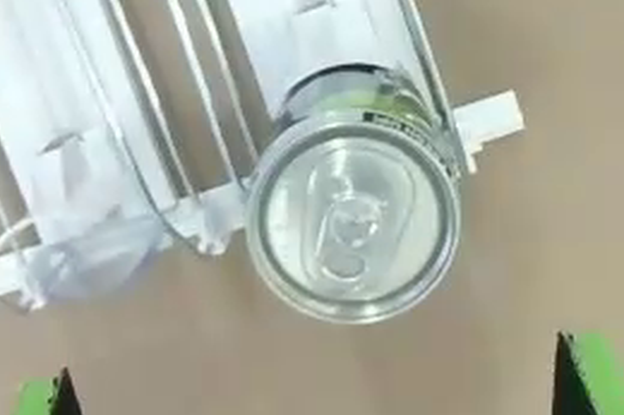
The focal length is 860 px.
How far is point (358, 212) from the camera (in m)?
0.215
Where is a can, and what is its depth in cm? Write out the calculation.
Position in the image: (356, 190)
Endpoints: (248, 194), (457, 194)
Apparent size = 457 − 248 = 209 px
Actual size ≈ 5.2 cm
Distance from the camera = focal length × actual size / apparent size = 860 × 5.2 / 209 = 21.4 cm
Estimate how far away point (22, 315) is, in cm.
39.0
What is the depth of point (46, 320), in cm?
38.9
